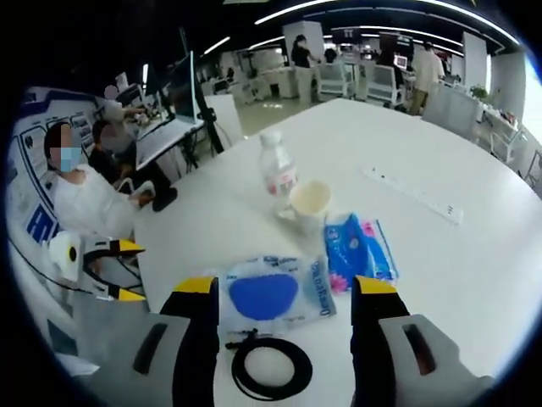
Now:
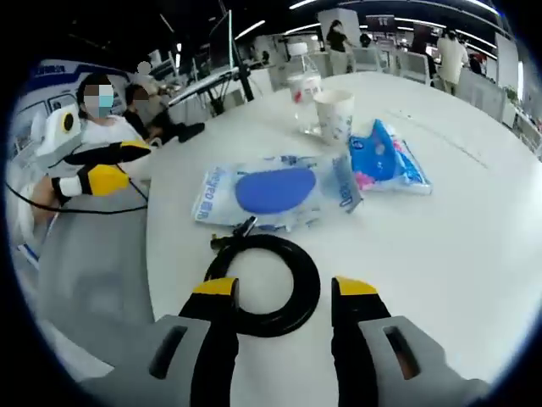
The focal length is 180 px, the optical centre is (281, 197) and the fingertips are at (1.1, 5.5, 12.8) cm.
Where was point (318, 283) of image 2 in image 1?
[310, 368]
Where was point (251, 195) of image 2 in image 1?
[247, 302]
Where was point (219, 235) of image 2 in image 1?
[231, 341]
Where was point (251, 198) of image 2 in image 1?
[247, 305]
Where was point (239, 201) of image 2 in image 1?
[236, 306]
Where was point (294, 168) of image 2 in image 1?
[277, 274]
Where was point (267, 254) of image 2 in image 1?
[270, 351]
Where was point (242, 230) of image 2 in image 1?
[250, 339]
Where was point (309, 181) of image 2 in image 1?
[292, 287]
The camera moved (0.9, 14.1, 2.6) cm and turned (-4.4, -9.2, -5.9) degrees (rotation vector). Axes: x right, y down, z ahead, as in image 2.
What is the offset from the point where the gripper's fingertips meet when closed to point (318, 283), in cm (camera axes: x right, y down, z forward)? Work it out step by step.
Match in image 1: (310, 368)
Lens distortion: too large to triangulate
Estimated depth ≈ 14.0 cm
Right of the camera ≈ 3.2 cm
Down from the camera ≈ 7.4 cm
Offset = (right, down, depth) - fingertips = (3.2, 7.4, 14.0) - (1.1, 5.5, 12.8) = (2.1, 1.9, 1.2) cm
If I closed now, would that point be between the fingertips? no
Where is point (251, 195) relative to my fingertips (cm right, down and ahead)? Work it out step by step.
Match in image 1: (247, 302)
Lens distortion: too large to triangulate
Estimated depth ≈ 22.7 cm
Right of the camera = (x - centre x) × depth / focal length = (251 - 281) × 22.7 / 180 = -3.8 cm
Down from the camera = (y - centre y) × depth / focal length = (195 - 197) × 22.7 / 180 = -0.3 cm
Offset = (right, down, depth) - fingertips = (-3.8, -0.3, 22.7) - (1.1, 5.5, 12.8) = (-4.9, -5.8, 9.9) cm
If I closed now, would that point be between the fingertips? no
